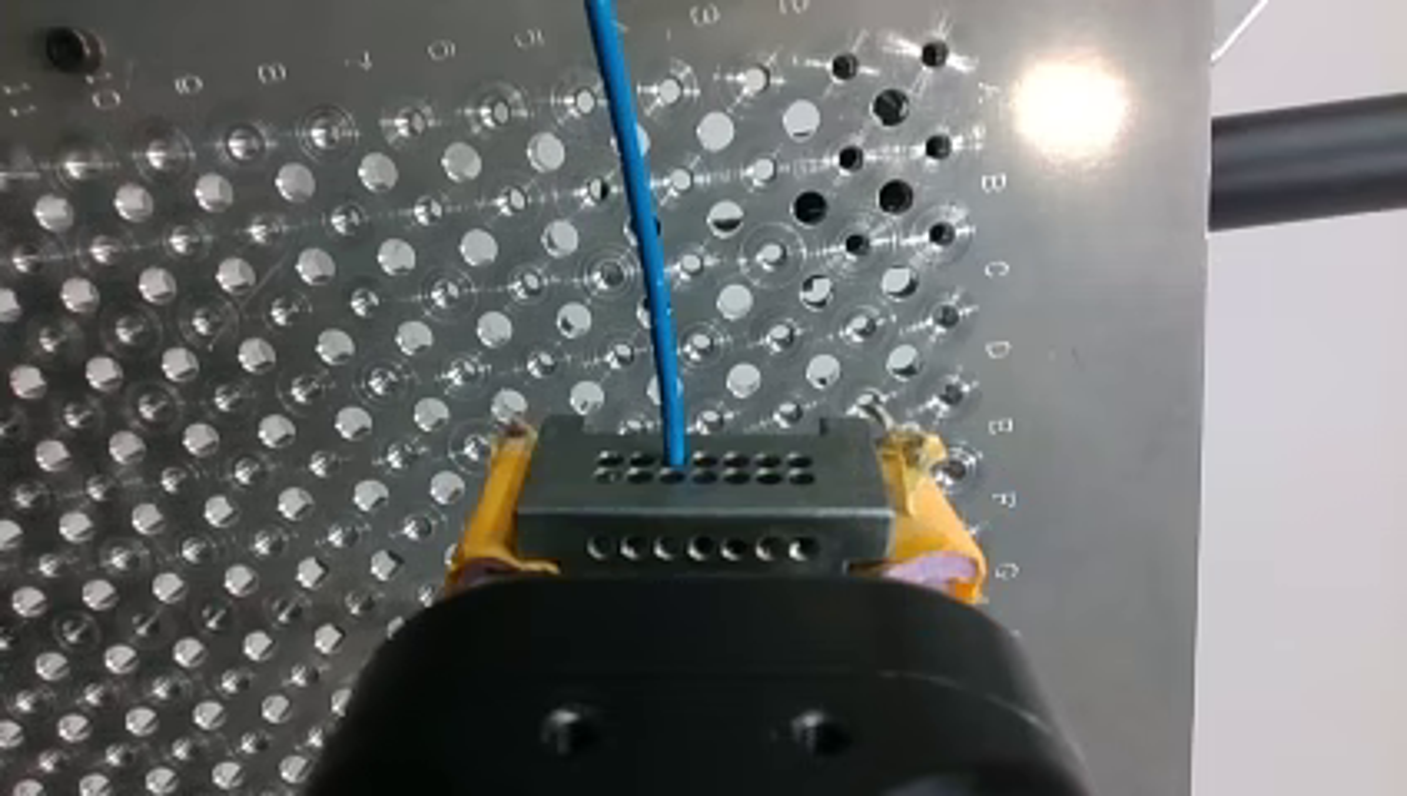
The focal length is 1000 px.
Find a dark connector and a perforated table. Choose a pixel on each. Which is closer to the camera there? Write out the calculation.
Dark connector: pixel (698, 485), depth: about 11.5 cm
Perforated table: pixel (200, 330), depth: about 25.2 cm
Comparison: 11.5 < 25.2
Closer to the camera: dark connector
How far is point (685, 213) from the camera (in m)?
0.242
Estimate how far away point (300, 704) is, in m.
0.280
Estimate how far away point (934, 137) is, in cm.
24.5
